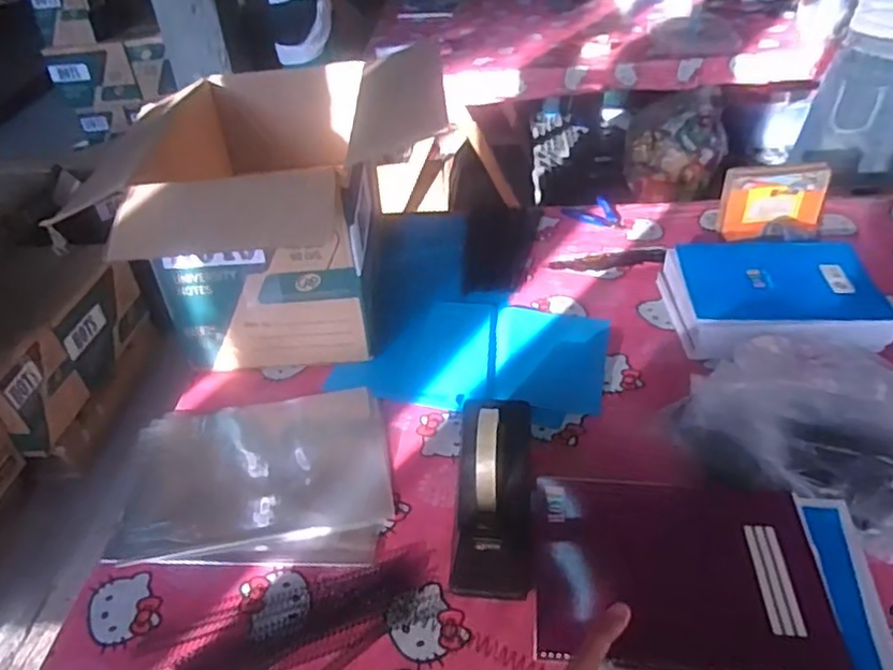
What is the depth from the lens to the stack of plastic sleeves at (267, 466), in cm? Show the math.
Opposite edges: (131, 476), (391, 476)
Physical size parallel to the image plane ≈ 32.4 cm
Size in pixels = 391 - 131 = 260 px
Focal length ≈ 680 px
Depth = focal length × physical size / size in pixels = 680 × 32.4 / 260 = 84.7 cm
